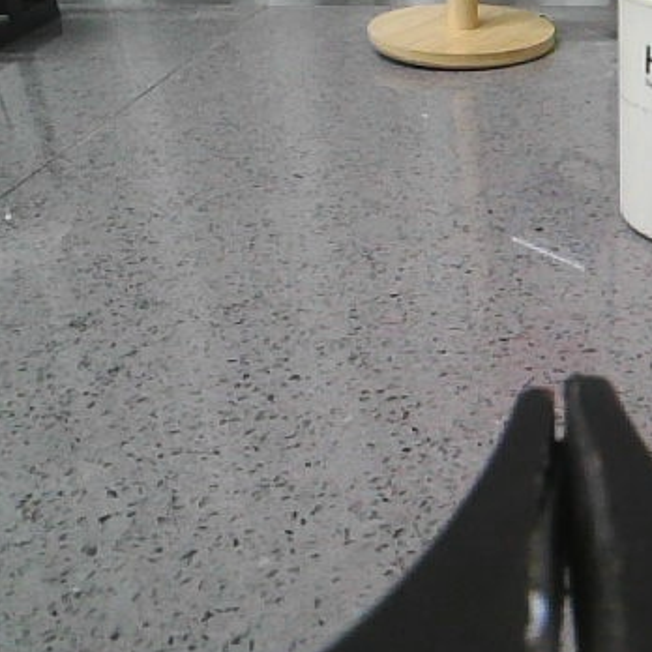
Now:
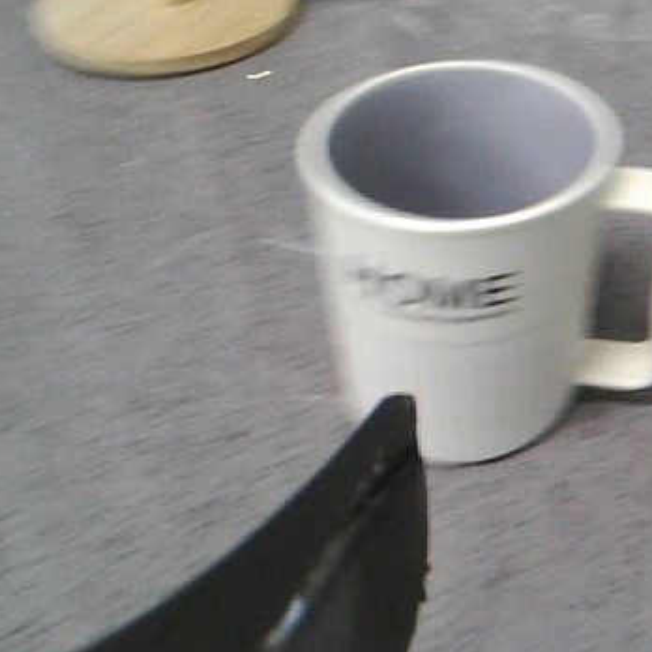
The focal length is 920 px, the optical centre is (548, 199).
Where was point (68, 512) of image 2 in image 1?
[419, 253]
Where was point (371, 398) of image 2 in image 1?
[647, 189]
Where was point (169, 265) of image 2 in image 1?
[474, 154]
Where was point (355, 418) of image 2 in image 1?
[624, 230]
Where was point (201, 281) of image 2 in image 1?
[499, 162]
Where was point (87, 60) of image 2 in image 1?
[404, 54]
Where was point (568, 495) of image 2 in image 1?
out of view
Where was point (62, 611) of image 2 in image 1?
[422, 293]
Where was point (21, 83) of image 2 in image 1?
[354, 69]
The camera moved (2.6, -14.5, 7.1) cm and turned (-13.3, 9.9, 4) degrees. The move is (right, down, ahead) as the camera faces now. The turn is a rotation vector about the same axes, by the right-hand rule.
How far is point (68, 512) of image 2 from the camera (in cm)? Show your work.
Match in image 1: (419, 253)
Lens distortion: small
Corrected for the turn = (419, 253) rotated by (13.3, -9.9, -4) degrees = (245, 50)
Parallax in y = 50 - 512 = -462 px
Pixels from centre = 50 - 199 = -149 px
Depth = (focal length * move down - pixels from centre * move ahead) / parallax = (920 * (-14.5) - (-149) * 7.1) / (-462) = (-13340 - (-1057.9)) / (-462) = -12282.1 / (-462) = 26.6 cm
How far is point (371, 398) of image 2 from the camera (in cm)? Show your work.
Match in image 1: (647, 189)
Lens distortion: small
Corrected for the turn = (647, 189) rotated by (13.3, -9.9, -4) degrees = (479, -31)
Parallax in y = -31 - 398 = -429 px
Pixels from centre = -31 - 199 = -230 px
Depth = (focal length * move down - pixels from centre * move ahead) / parallax = (920 * (-14.5) - (-230) * 7.1) / (-429) = (-13340 - (-1633)) / (-429) = -11707 / (-429) = 27.3 cm
